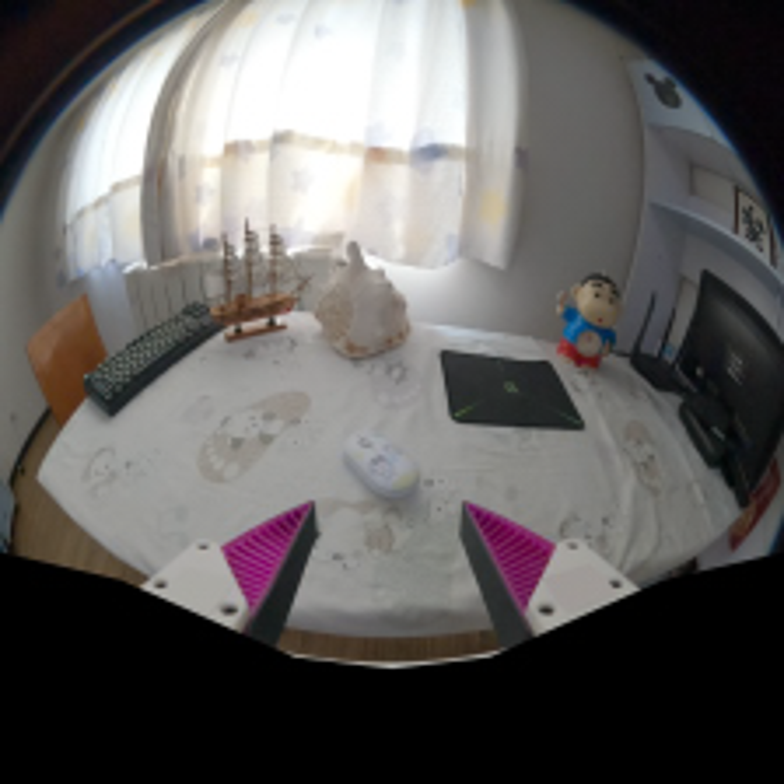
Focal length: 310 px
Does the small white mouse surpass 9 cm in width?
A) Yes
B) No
B
